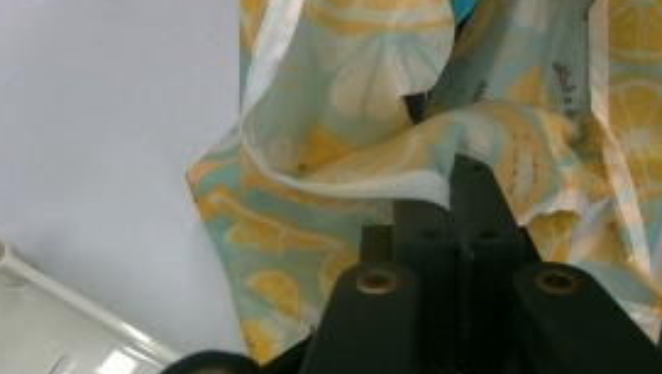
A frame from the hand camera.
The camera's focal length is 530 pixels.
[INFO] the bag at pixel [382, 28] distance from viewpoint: 11 centimetres
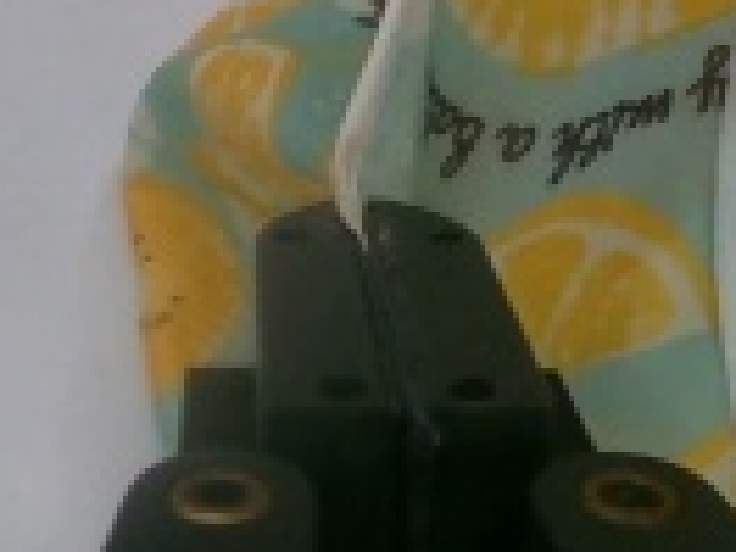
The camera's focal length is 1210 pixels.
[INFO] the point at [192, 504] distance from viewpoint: 7 centimetres
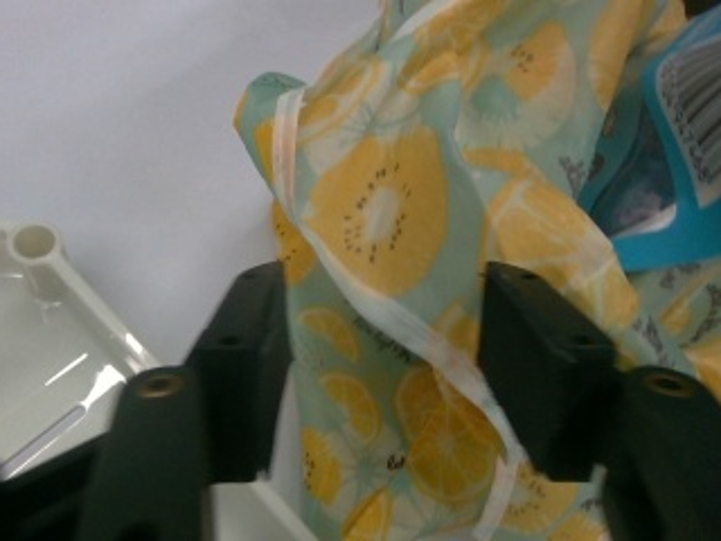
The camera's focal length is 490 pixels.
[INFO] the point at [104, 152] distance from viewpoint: 22 centimetres
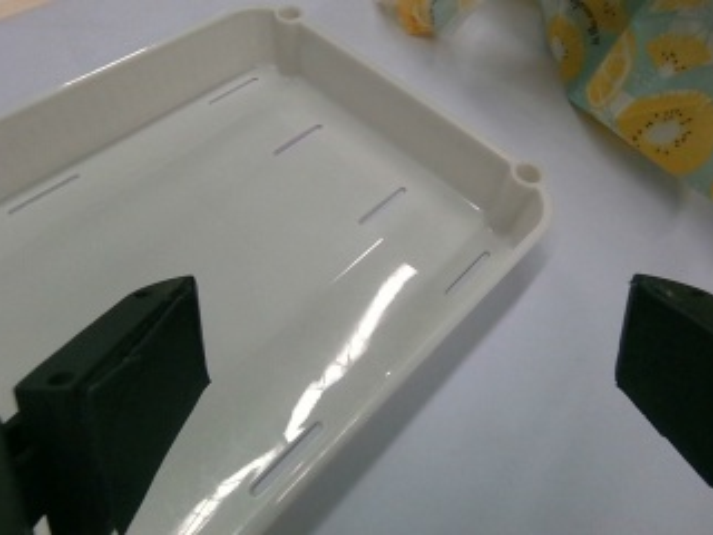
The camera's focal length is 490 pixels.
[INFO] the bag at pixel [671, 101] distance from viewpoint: 25 centimetres
